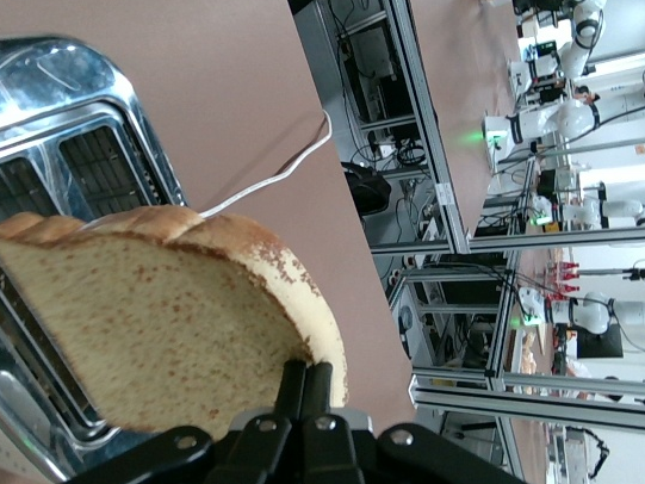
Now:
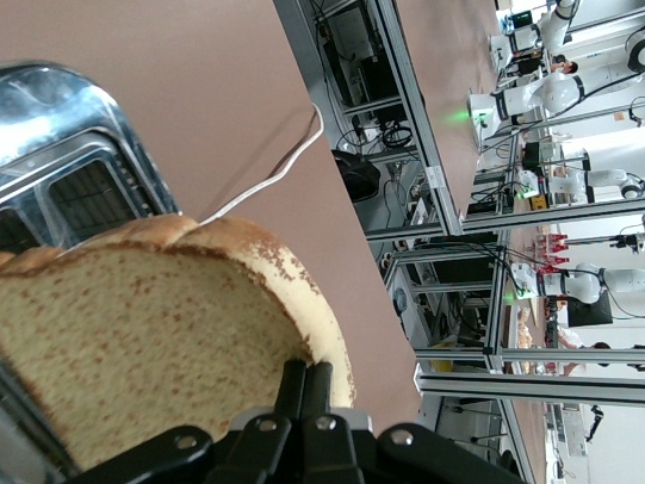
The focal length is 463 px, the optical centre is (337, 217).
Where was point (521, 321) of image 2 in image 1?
[526, 346]
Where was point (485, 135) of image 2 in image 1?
[498, 157]
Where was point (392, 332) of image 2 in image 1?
[390, 340]
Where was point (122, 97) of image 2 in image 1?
[139, 86]
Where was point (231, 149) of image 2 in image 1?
[240, 146]
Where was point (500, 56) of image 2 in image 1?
[518, 82]
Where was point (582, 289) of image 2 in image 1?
[590, 318]
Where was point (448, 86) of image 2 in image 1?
[463, 106]
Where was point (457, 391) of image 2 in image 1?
[453, 406]
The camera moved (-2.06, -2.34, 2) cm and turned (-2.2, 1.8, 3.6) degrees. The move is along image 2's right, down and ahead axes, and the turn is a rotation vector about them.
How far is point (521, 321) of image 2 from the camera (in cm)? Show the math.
Match in image 1: (526, 346)
Lens distortion: small
With the camera's turn undone = (526, 346) rotated by (2.2, -1.8, -3.6) degrees = (515, 314)
Parallax in y = 314 - 321 = -7 px, too small to triangulate
Depth ~ 220.3 cm
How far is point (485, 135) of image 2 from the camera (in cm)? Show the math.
Match in image 1: (498, 157)
Lens distortion: small
With the camera's turn undone = (498, 157) rotated by (2.2, -1.8, -3.6) degrees = (478, 130)
Parallax in x = 478 - 485 = -7 px, too small to triangulate
Depth ~ 208.4 cm
